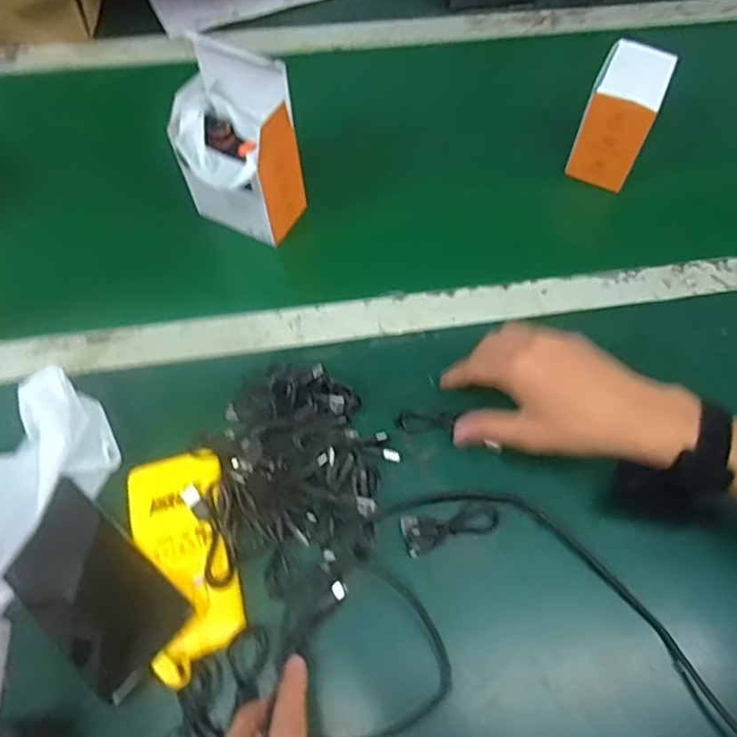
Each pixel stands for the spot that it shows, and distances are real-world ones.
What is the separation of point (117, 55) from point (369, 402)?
58.1cm

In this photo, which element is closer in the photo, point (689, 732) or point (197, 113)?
point (689, 732)

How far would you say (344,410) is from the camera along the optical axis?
1.692ft

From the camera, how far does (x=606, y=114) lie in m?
0.577

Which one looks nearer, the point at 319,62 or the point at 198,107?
the point at 198,107

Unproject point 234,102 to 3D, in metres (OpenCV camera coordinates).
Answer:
(-0.123, -0.249, 0.553)

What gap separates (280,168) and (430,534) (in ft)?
1.158

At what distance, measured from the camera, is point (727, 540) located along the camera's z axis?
18.76 inches

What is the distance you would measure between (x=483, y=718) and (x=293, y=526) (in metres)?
0.185

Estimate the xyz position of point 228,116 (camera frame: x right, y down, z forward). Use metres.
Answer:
(-0.129, -0.236, 0.555)

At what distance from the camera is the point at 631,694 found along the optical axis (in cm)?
43.7

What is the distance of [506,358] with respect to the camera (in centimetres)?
45.9

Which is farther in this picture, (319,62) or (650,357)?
(319,62)

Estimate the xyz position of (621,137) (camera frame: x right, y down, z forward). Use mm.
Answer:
(259, -237, 590)

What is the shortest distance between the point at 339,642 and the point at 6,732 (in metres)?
0.197

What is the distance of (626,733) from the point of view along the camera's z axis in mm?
429

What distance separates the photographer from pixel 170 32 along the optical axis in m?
0.771

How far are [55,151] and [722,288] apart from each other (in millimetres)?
874

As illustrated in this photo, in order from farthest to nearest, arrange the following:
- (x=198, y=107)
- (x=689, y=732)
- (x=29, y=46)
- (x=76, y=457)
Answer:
(x=29, y=46) > (x=198, y=107) > (x=76, y=457) > (x=689, y=732)

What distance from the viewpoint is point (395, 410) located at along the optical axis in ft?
1.719

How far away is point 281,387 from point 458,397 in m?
0.149

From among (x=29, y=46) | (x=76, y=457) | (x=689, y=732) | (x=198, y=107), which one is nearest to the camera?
(x=689, y=732)

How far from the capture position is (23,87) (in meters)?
0.808
